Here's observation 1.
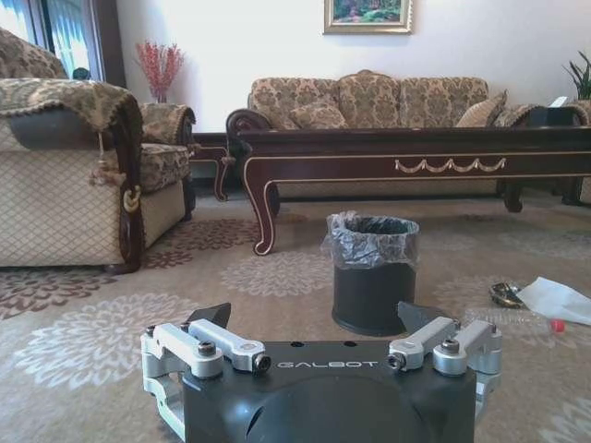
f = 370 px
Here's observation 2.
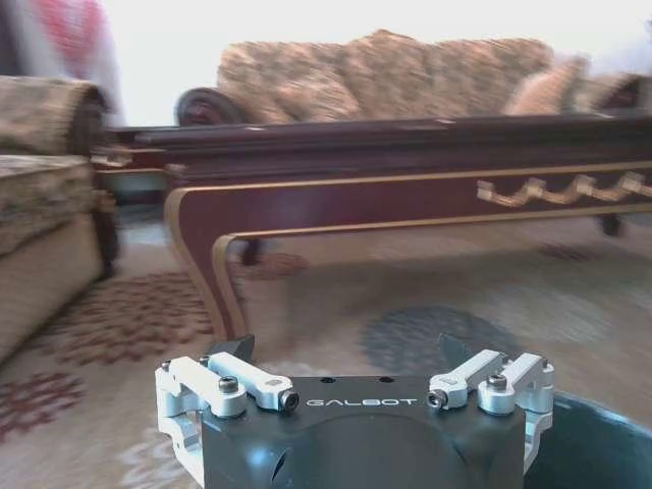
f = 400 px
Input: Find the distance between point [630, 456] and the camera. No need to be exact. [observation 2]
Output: 1 foot
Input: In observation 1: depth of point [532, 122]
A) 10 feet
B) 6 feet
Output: B) 6 feet
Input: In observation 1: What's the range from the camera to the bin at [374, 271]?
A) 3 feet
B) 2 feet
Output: A) 3 feet
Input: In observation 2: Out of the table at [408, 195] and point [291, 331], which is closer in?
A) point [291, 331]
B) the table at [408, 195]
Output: B) the table at [408, 195]
